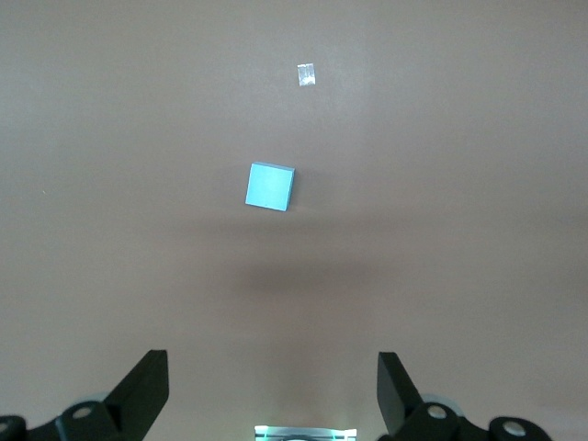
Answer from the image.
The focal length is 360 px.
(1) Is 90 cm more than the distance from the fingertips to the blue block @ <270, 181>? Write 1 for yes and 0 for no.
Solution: 1
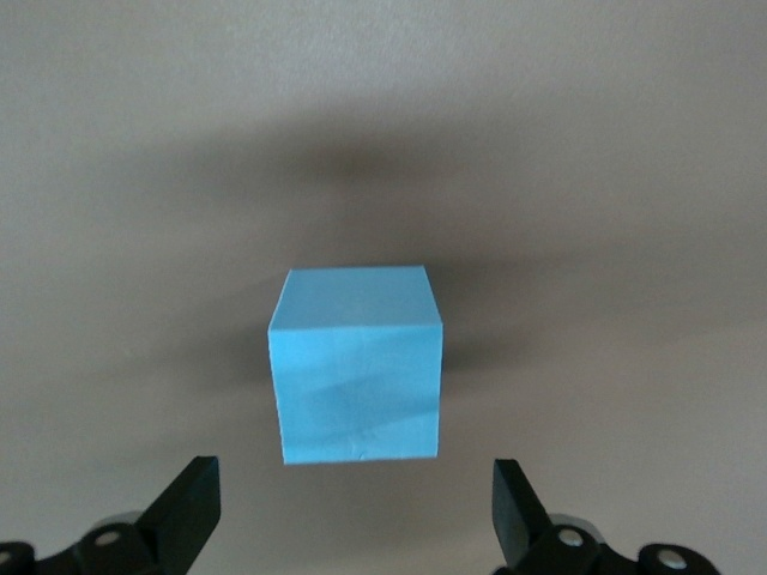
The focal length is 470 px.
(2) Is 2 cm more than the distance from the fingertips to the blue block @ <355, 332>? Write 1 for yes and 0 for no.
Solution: 0
